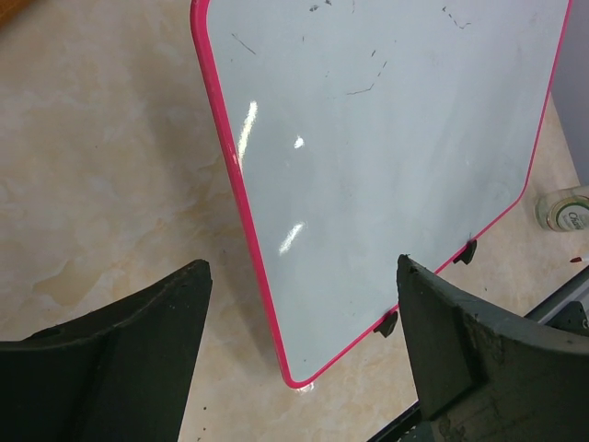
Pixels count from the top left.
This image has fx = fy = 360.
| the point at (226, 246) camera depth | 32.0cm |
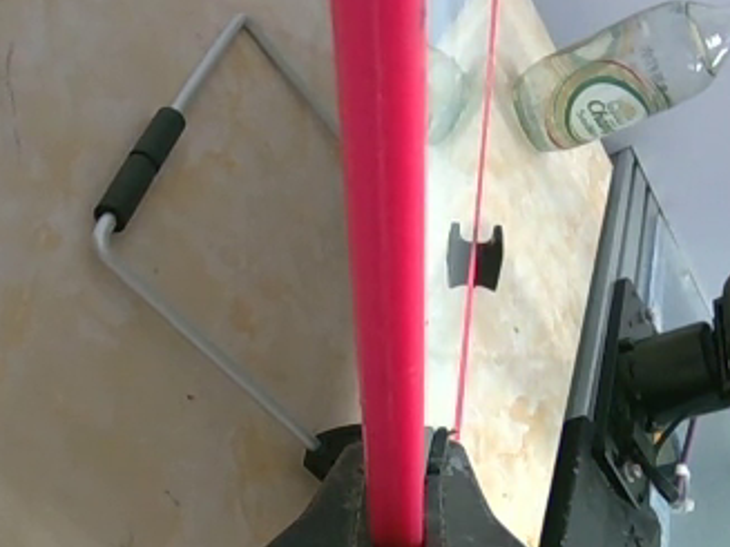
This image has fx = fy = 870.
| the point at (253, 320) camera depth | 29.6cm |
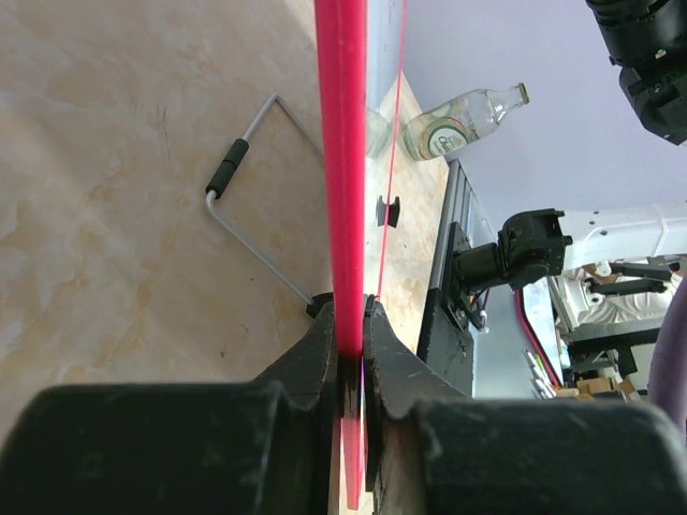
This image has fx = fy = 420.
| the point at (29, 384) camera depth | 16.2cm |
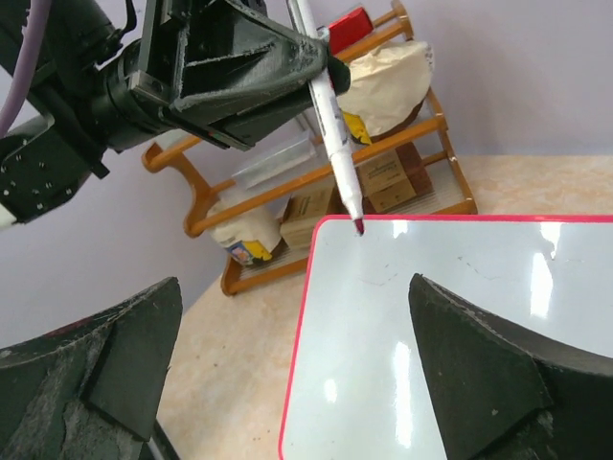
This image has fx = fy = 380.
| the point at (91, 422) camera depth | 8.5cm |
